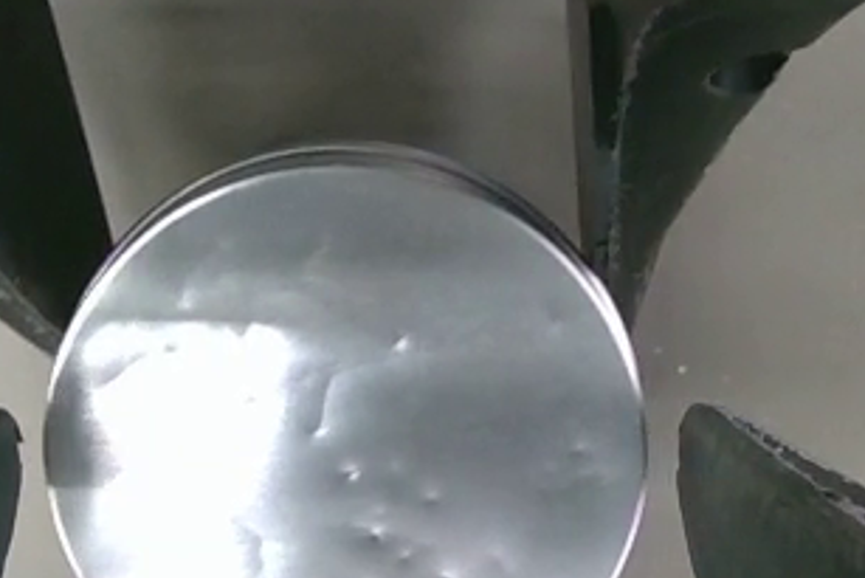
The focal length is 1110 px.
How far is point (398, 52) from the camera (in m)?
0.208
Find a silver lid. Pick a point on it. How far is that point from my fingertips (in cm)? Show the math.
Where the fingertips would meet: at (346, 435), depth ~ 14.9 cm
Silver lid: at (347, 432), depth ~ 14.7 cm
Forward = object depth - fingertip depth = 14.7 - 14.9 = -0.2 cm
Right of the fingertips ~ 0.0 cm
Down from the fingertips ~ -0.1 cm
Straight-line distance = sqrt(forward**2 + right**2 + down**2) = sqrt((-0.2)**2 + 0.0**2 + (-0.1)**2) = 0.2 cm
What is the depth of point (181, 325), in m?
0.144
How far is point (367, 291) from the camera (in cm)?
14.3
